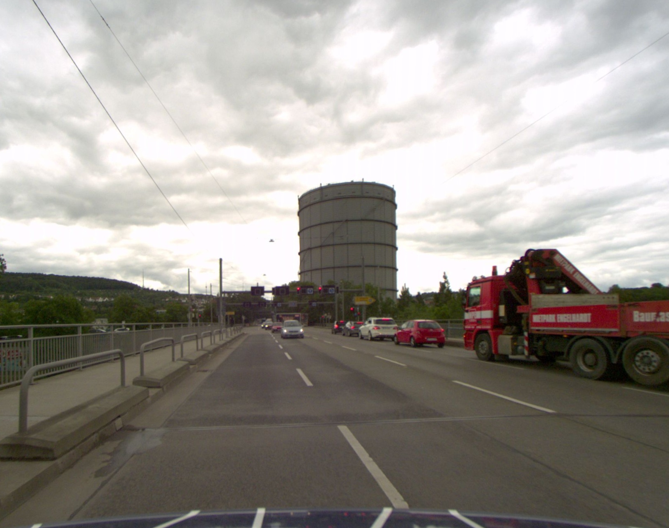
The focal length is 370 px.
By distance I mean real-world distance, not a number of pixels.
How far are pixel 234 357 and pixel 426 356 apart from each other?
8042 mm

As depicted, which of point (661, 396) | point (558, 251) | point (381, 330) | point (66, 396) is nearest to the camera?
point (66, 396)

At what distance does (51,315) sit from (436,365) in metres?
48.4

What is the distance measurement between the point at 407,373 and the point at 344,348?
7981 millimetres

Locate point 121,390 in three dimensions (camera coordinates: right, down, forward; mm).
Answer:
(-4694, 2729, 7214)

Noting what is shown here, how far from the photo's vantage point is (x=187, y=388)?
27.7ft

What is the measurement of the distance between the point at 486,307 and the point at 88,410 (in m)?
12.7

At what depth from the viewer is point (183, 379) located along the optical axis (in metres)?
9.12

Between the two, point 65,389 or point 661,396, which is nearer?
point 65,389

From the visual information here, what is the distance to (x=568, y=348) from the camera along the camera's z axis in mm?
10887

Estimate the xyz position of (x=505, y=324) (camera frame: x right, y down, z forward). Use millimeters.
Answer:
(5418, 2077, 13516)

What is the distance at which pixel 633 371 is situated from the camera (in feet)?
29.2

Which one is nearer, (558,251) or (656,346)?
(656,346)

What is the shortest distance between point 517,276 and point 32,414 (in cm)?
1331

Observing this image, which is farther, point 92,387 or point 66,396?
point 92,387

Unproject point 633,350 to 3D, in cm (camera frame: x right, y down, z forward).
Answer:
(602, 188, 893)

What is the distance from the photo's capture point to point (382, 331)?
89.2ft

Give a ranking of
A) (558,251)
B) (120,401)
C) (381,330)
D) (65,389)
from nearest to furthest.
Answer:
(120,401), (65,389), (558,251), (381,330)

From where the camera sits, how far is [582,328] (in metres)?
10.2

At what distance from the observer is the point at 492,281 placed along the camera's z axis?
46.1 feet

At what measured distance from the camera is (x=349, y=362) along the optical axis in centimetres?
1285

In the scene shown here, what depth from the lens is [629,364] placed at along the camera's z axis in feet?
29.6

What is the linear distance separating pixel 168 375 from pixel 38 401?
2925 mm
